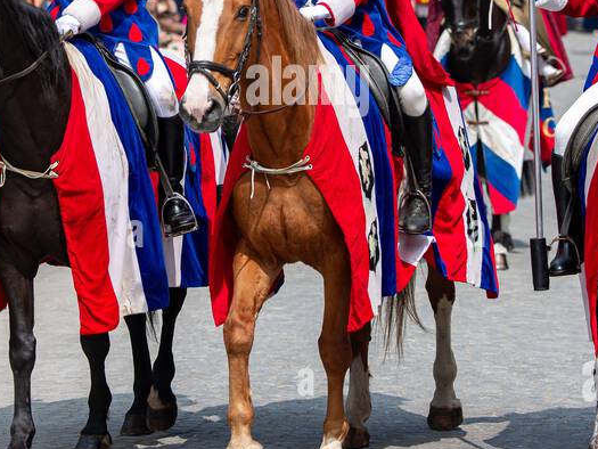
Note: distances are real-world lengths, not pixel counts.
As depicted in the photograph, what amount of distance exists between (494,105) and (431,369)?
4049mm

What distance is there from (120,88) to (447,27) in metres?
6.15

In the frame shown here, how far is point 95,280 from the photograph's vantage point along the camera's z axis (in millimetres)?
9973

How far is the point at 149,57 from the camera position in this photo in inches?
414

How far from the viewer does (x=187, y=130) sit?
1075 centimetres

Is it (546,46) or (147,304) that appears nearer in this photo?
(147,304)

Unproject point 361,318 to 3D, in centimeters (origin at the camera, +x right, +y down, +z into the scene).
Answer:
(27, 41, 966)

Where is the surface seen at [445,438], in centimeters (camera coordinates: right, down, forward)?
(71, 103, 1075)

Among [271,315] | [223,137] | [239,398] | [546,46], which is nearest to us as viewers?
[239,398]

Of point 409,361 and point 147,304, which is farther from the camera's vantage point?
point 409,361

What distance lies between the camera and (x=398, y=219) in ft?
33.8

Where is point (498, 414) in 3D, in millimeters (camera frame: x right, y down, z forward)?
(1007, 957, 11298)

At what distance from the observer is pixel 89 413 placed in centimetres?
1056

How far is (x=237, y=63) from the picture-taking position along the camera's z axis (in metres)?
8.97

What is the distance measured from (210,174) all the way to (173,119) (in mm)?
570

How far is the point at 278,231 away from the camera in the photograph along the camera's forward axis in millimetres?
9516

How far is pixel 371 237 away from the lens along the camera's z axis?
9.77 metres

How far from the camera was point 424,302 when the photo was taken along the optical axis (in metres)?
15.0

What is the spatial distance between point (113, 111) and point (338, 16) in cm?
113

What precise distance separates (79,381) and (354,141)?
129 inches

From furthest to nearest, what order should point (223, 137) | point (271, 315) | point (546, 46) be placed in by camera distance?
point (546, 46)
point (271, 315)
point (223, 137)

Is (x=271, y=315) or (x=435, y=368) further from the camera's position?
(x=271, y=315)

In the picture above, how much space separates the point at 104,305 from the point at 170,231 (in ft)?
2.06
